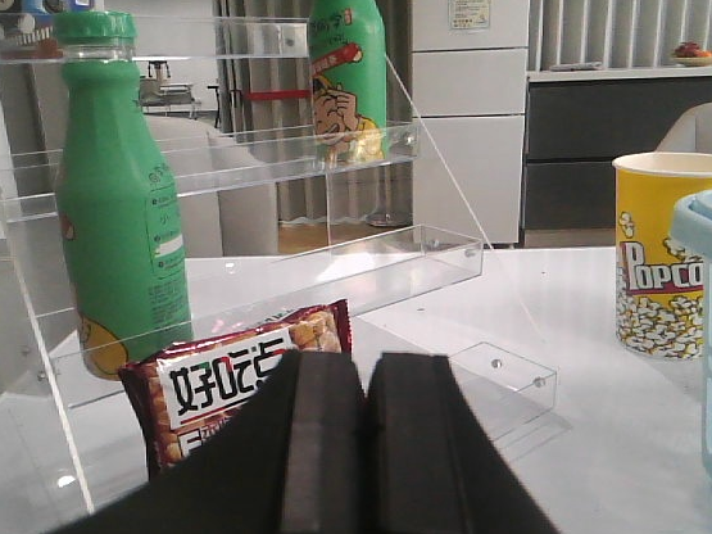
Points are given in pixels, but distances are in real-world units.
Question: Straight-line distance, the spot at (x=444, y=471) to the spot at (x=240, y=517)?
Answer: 2.6 centimetres

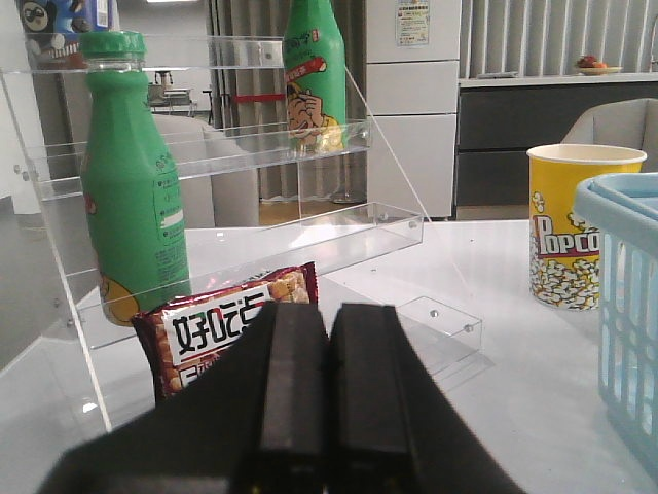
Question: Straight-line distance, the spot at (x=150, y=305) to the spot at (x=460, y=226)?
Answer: 65.5 centimetres

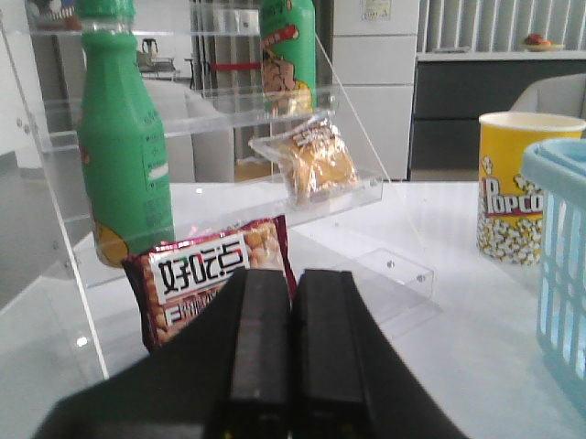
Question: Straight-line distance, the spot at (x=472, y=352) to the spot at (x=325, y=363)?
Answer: 39.8 centimetres

